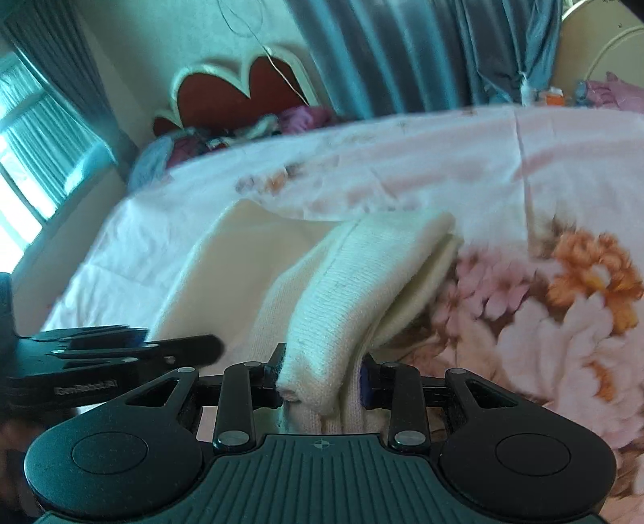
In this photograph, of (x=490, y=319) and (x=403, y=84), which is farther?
(x=403, y=84)

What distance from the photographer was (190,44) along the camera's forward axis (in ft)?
4.467

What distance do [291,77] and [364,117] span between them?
1.546 feet

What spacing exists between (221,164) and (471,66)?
122.5 cm

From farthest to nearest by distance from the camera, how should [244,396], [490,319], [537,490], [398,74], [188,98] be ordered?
[188,98] → [398,74] → [490,319] → [244,396] → [537,490]

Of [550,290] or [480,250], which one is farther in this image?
[480,250]

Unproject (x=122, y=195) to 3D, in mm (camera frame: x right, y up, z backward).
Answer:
(-1528, 635, -1856)

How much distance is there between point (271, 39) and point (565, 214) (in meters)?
1.714

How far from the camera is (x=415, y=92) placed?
1.250 m

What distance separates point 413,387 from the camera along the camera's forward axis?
76 millimetres

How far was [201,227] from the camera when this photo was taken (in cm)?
43.0

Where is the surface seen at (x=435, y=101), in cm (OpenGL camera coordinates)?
(57.2, 89.4, -124.1)

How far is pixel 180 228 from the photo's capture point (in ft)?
1.516

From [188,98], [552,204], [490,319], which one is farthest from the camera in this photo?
[188,98]

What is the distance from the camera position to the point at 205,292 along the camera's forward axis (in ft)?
0.554

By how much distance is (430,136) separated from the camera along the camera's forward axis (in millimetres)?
357

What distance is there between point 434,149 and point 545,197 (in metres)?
0.159

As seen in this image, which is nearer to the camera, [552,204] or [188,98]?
[552,204]

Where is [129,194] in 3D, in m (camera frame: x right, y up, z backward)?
(-1.392, 0.609, -1.779)

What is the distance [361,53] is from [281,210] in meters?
1.287

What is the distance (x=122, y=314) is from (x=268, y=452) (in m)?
0.453

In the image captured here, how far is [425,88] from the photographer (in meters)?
1.214

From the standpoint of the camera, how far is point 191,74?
58.69 inches
